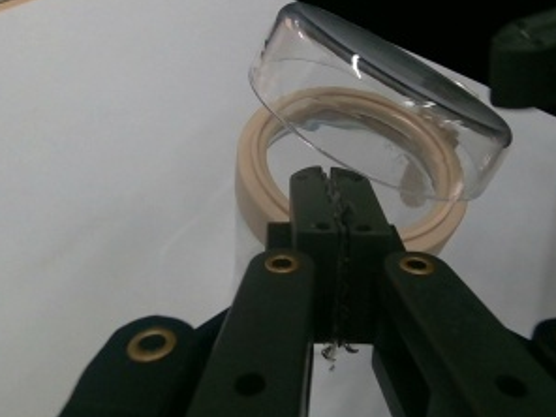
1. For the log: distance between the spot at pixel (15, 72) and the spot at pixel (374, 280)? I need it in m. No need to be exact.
I'd say 0.31 m.
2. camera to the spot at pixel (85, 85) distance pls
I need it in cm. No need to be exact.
About 29 cm from the camera.
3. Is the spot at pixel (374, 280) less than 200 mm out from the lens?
Yes
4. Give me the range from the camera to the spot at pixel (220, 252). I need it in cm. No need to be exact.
Around 22 cm.
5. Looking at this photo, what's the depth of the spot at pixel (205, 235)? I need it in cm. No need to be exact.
It's roughly 22 cm from the lens.
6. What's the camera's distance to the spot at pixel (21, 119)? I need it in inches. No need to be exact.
About 10 in from the camera.
